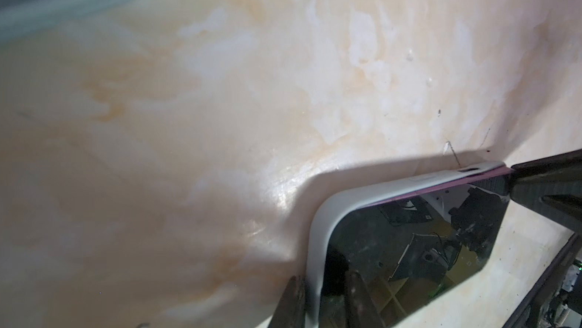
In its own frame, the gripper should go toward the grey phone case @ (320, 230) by 0.1 centimetres to the left and 2.4 centimetres up.
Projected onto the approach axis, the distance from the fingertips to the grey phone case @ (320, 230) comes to 0.6 centimetres.
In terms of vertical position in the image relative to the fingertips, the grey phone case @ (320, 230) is further up.
